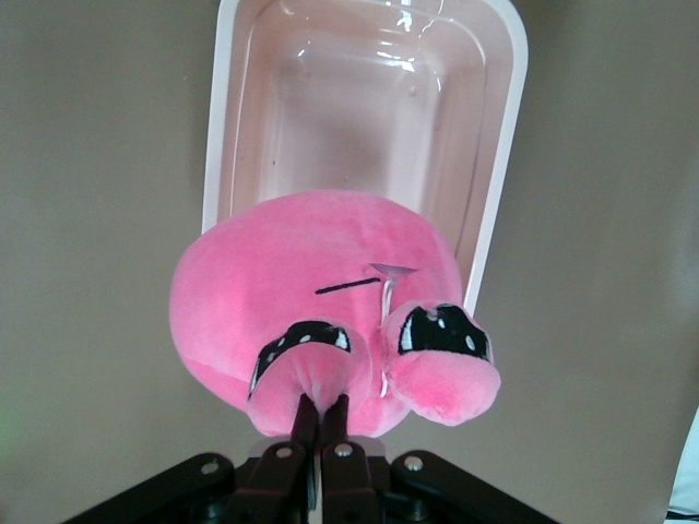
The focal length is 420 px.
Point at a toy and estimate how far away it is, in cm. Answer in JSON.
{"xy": [321, 295], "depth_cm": 19.9}
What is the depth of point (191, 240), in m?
0.48
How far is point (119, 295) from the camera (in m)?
0.49
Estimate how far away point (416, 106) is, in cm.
45.3
